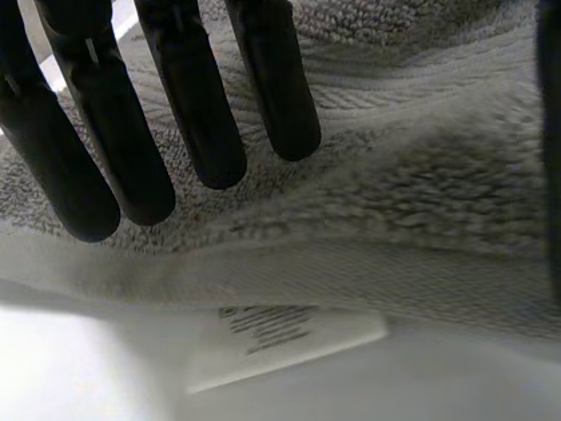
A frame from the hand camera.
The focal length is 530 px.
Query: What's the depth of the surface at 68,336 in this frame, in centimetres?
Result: About 16.0 cm
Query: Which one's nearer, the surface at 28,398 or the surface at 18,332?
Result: The surface at 28,398
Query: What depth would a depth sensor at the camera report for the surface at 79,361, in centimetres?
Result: About 14.8 cm
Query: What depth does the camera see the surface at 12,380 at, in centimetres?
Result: About 15.6 cm
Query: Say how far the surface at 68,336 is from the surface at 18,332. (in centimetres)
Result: About 2.8 cm
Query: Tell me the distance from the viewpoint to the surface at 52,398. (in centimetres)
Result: About 14.1 cm
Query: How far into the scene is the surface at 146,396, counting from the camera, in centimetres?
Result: About 12.7 cm
